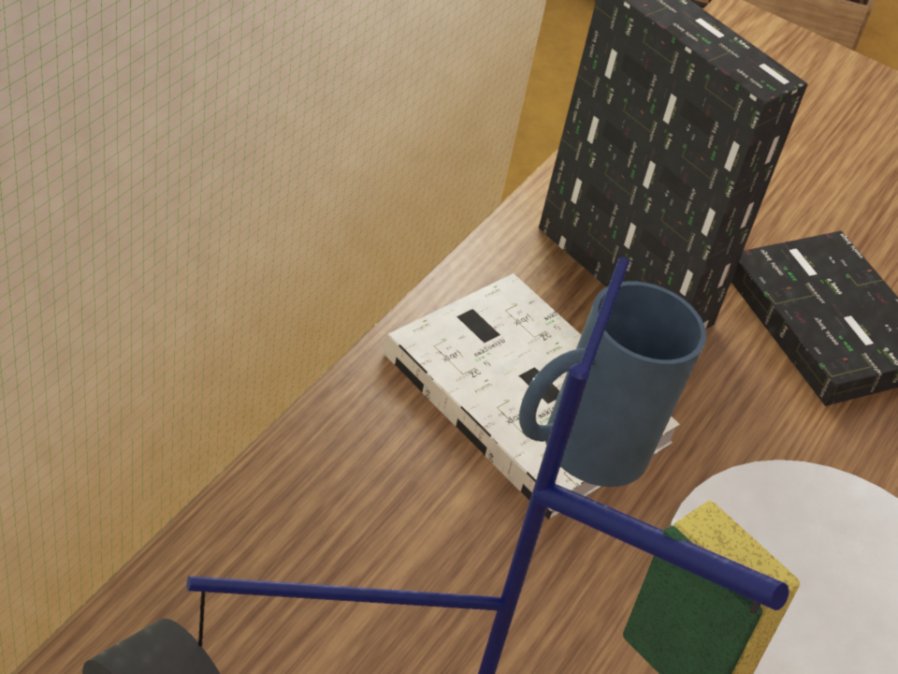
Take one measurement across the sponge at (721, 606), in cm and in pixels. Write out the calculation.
Real span: about 6.8 cm
Opposite edges: (649, 568), (774, 634)
Span in the image = sqrt((774 - 649)^2 + (634 - 568)^2) = 141 px
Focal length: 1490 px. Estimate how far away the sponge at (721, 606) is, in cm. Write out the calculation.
Distance = focal length * real span / span in the image = 1490 * 6.8 / 141 = 71.9 cm
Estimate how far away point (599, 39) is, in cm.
127.2
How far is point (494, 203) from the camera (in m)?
2.179
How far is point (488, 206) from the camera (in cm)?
216.3
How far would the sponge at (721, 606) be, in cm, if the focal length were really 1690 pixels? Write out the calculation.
Distance = focal length * real span / span in the image = 1690 * 6.8 / 141 = 81.5 cm
